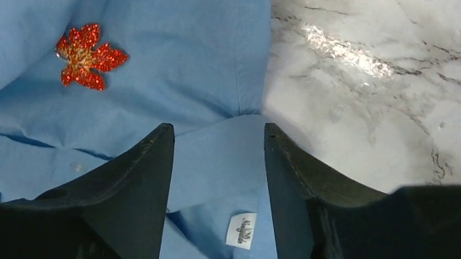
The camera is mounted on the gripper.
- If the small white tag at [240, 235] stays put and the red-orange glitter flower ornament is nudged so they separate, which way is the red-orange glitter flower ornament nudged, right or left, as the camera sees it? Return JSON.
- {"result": "left"}
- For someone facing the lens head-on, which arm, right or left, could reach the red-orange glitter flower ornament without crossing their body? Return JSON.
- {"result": "right"}
